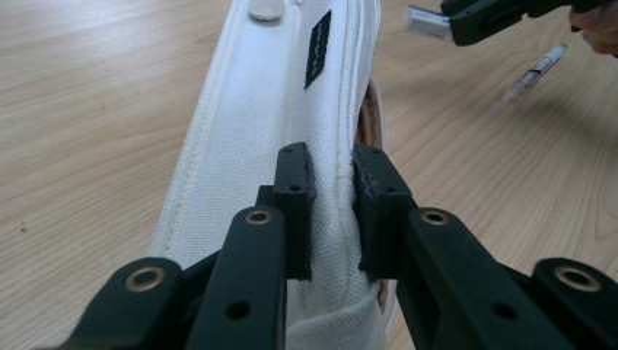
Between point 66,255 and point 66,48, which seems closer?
point 66,255

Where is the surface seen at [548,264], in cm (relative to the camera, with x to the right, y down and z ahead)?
(4.7, 1.8, 6.1)

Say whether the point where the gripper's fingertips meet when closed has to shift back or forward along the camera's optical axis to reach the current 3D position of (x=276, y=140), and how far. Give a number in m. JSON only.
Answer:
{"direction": "forward", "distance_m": 0.073}

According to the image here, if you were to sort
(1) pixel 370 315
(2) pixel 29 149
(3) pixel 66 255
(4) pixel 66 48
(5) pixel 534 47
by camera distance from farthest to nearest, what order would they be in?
(5) pixel 534 47, (4) pixel 66 48, (2) pixel 29 149, (3) pixel 66 255, (1) pixel 370 315

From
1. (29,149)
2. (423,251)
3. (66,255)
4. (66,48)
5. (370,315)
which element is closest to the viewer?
(423,251)

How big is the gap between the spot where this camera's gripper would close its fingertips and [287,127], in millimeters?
85

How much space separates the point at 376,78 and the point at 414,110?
0.132 feet

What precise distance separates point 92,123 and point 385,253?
0.600 feet

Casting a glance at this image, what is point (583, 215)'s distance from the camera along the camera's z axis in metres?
0.217

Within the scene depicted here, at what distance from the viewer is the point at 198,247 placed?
0.489 ft

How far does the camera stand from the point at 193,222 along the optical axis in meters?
0.158

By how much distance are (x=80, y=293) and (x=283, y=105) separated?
139mm

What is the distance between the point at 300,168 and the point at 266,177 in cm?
8.2

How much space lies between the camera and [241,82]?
204mm

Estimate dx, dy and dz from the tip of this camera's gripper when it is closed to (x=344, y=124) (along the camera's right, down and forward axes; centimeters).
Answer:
(0.3, -2.0, 0.3)

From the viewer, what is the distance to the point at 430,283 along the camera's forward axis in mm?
63

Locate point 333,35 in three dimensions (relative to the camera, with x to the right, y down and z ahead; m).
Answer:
(0.011, -0.062, 0.141)

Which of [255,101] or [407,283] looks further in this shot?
[255,101]

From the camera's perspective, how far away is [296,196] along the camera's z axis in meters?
0.081

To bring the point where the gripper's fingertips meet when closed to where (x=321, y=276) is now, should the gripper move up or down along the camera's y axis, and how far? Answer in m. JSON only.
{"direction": "down", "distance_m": 0.027}

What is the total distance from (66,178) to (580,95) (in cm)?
41.3

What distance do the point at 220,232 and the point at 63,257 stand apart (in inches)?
2.77

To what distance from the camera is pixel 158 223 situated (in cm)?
15.7

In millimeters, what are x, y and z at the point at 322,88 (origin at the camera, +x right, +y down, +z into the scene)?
(5, -34, 125)

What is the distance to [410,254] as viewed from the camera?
0.076 m

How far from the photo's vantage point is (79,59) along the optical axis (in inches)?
8.09

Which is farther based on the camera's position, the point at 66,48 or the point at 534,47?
the point at 534,47
